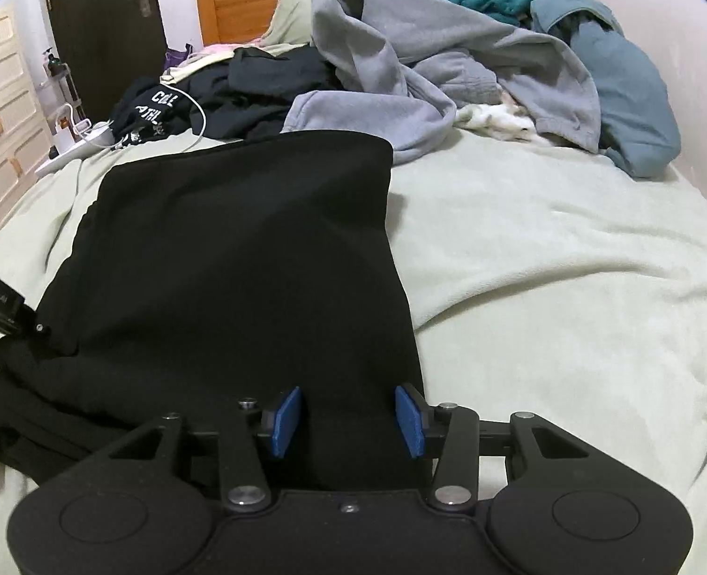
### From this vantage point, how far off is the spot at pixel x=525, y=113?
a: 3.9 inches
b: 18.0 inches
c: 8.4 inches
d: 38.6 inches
b

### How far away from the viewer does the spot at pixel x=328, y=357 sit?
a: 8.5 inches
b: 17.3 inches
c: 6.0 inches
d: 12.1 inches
c

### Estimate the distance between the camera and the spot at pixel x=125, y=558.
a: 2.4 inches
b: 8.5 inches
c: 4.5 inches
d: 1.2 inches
d

